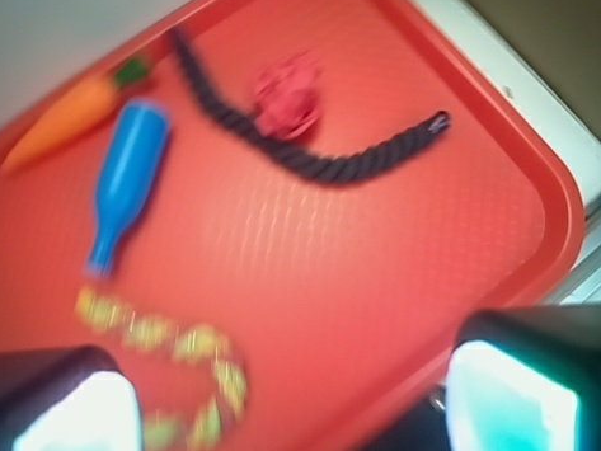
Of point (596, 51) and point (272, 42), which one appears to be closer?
point (596, 51)

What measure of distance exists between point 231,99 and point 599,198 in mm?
261

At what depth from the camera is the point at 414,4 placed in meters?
0.28

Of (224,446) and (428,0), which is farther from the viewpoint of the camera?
(428,0)

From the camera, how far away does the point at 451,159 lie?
27.7cm

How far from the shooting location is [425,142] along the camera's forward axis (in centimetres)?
26.9

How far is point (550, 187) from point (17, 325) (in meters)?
0.36

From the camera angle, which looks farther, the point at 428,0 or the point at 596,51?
the point at 428,0

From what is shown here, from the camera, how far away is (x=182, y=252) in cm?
27.5

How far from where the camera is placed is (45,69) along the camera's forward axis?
0.906 ft

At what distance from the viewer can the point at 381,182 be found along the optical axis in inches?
10.90

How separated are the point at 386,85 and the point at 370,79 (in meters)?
0.01

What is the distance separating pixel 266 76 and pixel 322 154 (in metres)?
0.06

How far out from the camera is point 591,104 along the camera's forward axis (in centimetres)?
26.9

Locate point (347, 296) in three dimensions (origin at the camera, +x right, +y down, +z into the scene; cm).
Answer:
(2.9, 4.5, 26.5)

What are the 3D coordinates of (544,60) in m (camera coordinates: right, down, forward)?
(0.170, -0.114, 0.278)

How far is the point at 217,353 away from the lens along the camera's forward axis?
26.1 cm

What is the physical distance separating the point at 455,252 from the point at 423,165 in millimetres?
60

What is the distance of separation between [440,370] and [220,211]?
0.17 metres

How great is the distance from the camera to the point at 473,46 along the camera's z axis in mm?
297

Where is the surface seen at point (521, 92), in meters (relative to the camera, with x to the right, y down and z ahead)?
(0.158, -0.095, 0.290)
